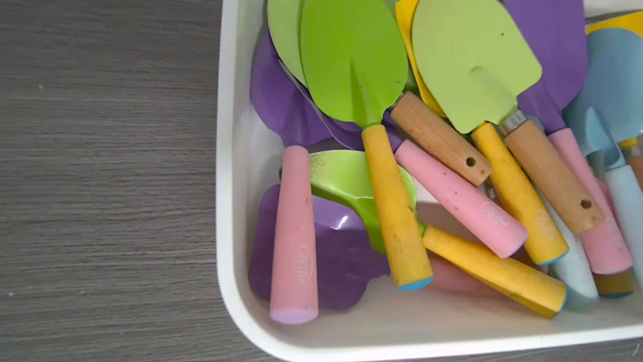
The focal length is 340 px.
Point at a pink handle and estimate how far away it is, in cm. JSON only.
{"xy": [497, 230], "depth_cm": 21.4}
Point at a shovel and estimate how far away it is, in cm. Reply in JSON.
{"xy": [615, 107], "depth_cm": 23.6}
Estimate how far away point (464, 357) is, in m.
0.275
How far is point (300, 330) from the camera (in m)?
0.190
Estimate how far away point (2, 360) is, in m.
0.202
